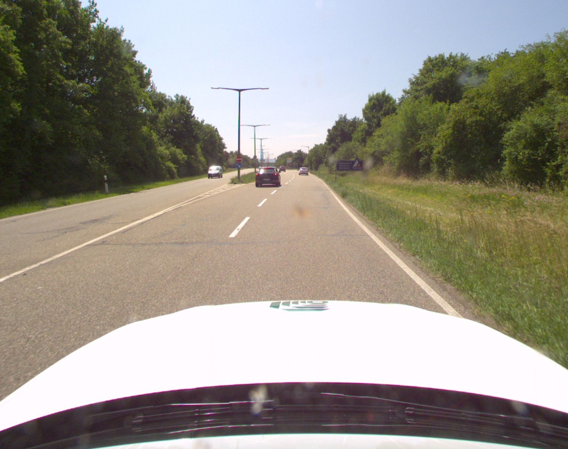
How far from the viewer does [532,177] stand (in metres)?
19.2

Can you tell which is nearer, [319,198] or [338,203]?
[338,203]

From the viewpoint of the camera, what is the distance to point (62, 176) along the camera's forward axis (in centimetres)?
2423

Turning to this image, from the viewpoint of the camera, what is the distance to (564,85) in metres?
18.3

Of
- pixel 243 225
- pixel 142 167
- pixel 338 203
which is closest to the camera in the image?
pixel 243 225

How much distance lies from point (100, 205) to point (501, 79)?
25110 mm

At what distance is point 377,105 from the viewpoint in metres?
49.5

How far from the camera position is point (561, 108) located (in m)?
15.9

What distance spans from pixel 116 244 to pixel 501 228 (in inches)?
290

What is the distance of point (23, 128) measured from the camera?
19924mm

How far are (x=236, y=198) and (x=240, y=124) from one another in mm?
17959

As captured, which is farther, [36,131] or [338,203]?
[36,131]

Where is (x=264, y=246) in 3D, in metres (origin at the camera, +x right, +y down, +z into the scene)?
(-0.36, 0.38, 6.99)

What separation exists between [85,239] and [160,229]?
1.65 metres

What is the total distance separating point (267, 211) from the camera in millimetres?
12360

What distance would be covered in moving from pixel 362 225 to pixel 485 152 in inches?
746

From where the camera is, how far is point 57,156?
74.2 ft

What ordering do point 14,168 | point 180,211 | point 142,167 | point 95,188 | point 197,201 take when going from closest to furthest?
point 180,211
point 197,201
point 14,168
point 95,188
point 142,167

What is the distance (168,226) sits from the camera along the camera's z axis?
9.69 metres

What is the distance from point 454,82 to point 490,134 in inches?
653

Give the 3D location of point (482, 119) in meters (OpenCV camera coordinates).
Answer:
(12.61, -6.58, 21.62)

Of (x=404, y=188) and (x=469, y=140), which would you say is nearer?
(x=404, y=188)

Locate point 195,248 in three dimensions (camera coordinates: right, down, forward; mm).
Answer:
(-1667, 410, 6925)
